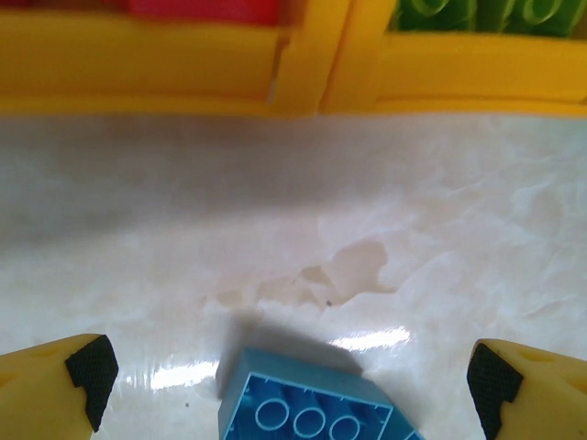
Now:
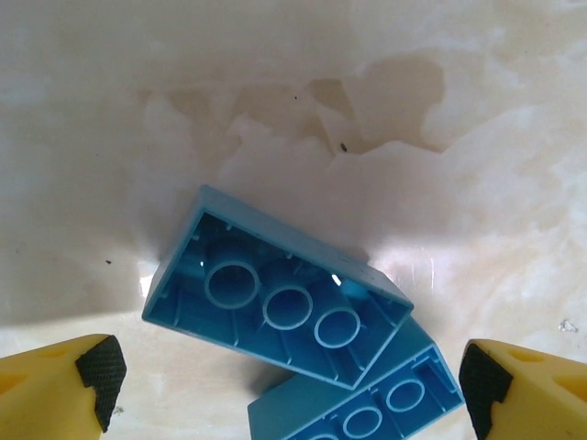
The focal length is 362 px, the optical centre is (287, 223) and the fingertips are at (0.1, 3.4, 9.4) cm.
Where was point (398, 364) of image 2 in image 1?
out of view
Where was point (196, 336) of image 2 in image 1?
out of view
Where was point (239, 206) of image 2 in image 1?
[269, 358]
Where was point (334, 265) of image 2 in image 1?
[337, 391]
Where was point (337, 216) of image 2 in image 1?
[334, 347]
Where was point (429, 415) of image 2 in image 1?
out of view
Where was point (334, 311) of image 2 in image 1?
[340, 419]
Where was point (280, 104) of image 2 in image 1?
[284, 287]
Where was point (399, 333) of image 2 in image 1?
[388, 425]
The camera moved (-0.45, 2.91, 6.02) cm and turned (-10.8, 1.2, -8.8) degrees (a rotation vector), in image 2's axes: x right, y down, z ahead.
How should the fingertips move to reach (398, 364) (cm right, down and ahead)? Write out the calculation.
In image 1: out of view, so can't triangulate
Depth ≈ 10.5 cm
Right of the camera = (x − centre x) × depth / focal length = (398 − 287) × 10.5 / 362 = 3.2 cm
Down from the camera = (y − centre y) × depth / focal length = (364 − 223) × 10.5 / 362 = 4.1 cm
From the fingertips = (right, down, depth) − fingertips = (3.2, 4.1, 10.5) − (0.1, 3.4, 9.4) = (3.1, 0.7, 1.1) cm
If I closed now, would that point be between the fingertips? maybe
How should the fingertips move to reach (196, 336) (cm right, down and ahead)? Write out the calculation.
In image 1: out of view, so can't triangulate
Depth ≈ 8.7 cm
Right of the camera = (x − centre x) × depth / focal length = (196 − 287) × 8.7 / 362 = -2.2 cm
Down from the camera = (y − centre y) × depth / focal length = (336 − 223) × 8.7 / 362 = 2.7 cm
From the fingertips = (right, down, depth) − fingertips = (-2.2, 2.7, 8.7) − (0.1, 3.4, 9.4) = (-2.3, -0.7, -0.7) cm
If I closed now, would that point be between the fingertips? maybe
